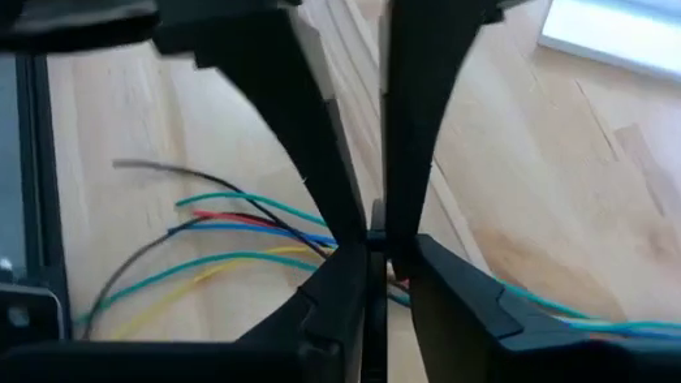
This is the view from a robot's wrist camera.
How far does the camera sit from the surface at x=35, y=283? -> It's 0.218 metres away.
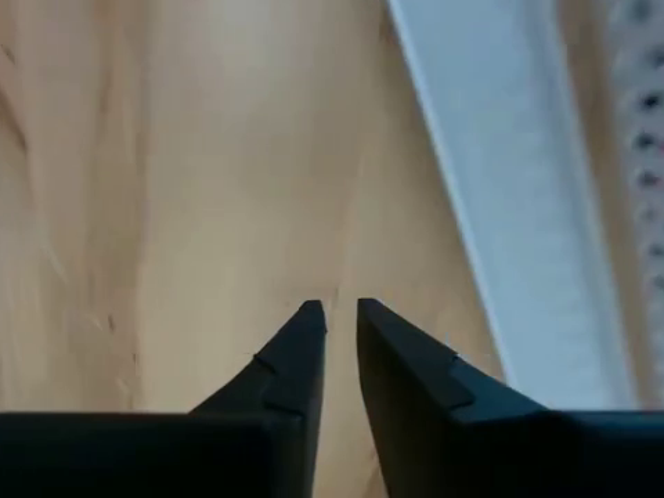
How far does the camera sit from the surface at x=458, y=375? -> It's 0.070 metres away.
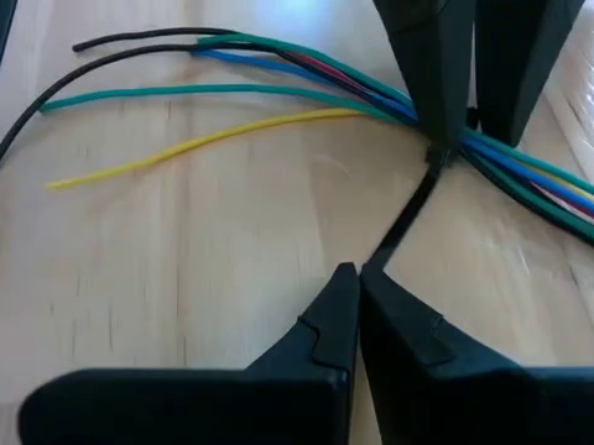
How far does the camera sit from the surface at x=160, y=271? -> It's 0.107 metres away.
